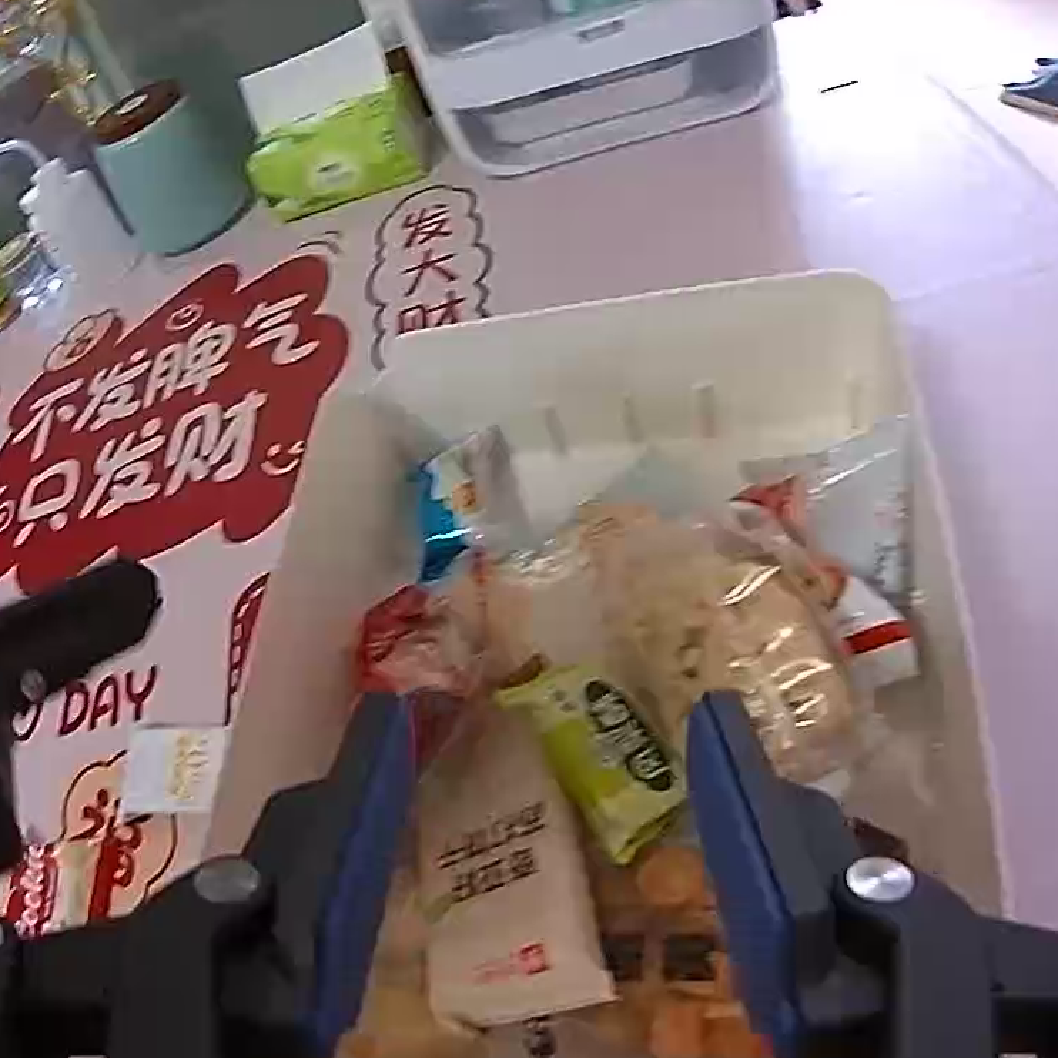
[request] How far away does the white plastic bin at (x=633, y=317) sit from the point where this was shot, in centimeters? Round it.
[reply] 36 centimeters
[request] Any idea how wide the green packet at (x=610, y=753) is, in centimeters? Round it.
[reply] 4 centimeters
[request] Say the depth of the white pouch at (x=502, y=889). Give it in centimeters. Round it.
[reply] 25 centimeters
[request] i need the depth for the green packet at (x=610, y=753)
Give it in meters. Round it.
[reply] 0.27 meters
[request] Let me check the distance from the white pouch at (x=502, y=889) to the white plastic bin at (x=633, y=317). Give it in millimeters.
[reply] 231 millimeters
